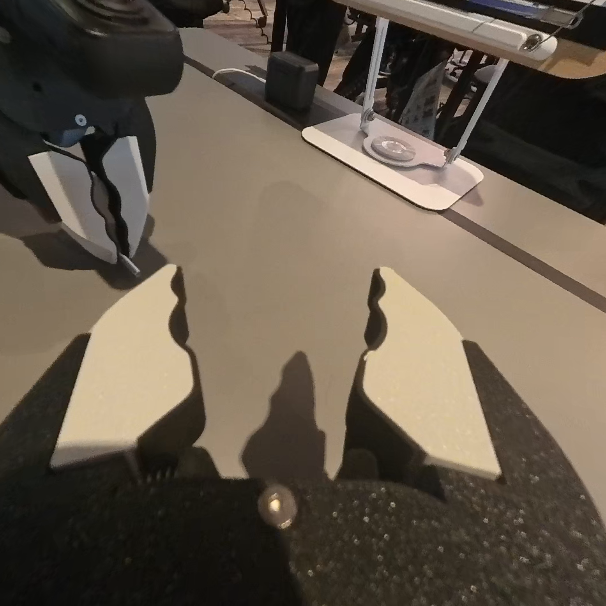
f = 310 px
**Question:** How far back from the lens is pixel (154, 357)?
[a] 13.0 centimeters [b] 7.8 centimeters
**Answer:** b

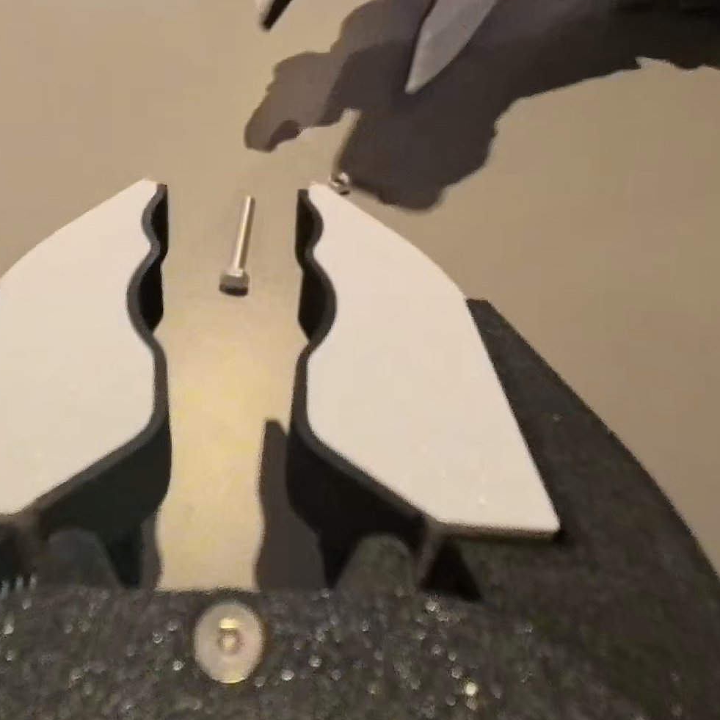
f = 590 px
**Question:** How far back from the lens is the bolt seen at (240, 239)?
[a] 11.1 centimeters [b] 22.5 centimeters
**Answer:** b

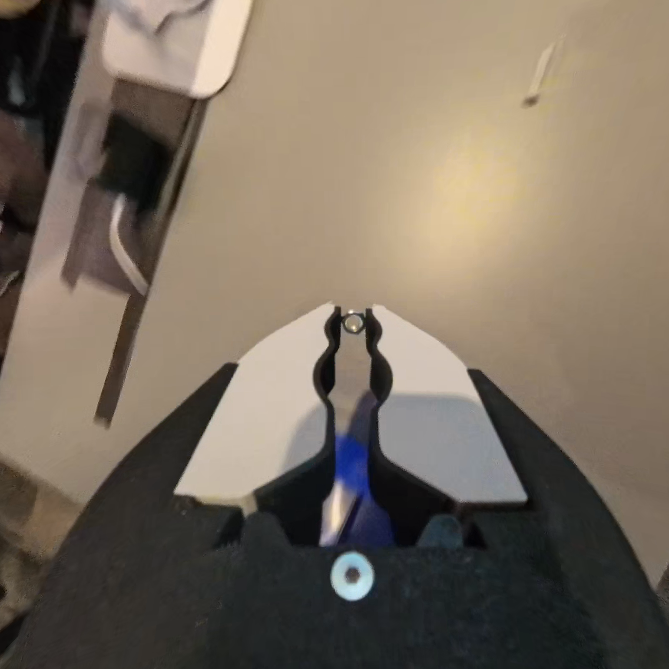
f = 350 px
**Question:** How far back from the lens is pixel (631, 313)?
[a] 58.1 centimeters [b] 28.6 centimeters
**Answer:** b

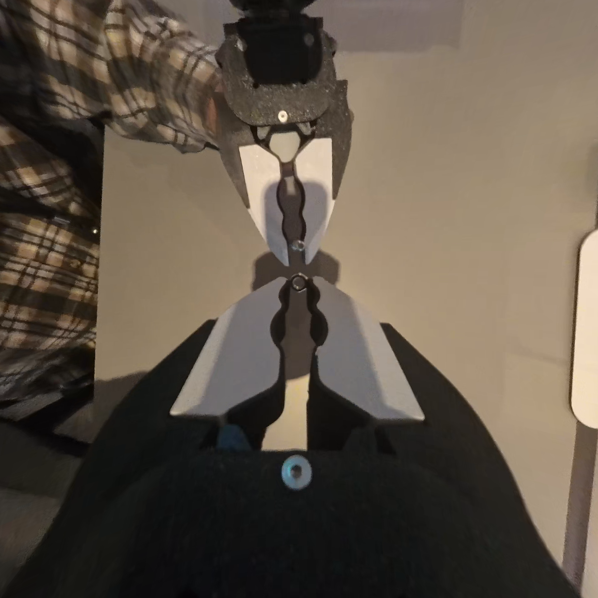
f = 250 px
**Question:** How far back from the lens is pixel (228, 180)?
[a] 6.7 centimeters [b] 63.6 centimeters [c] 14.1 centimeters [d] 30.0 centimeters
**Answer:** d

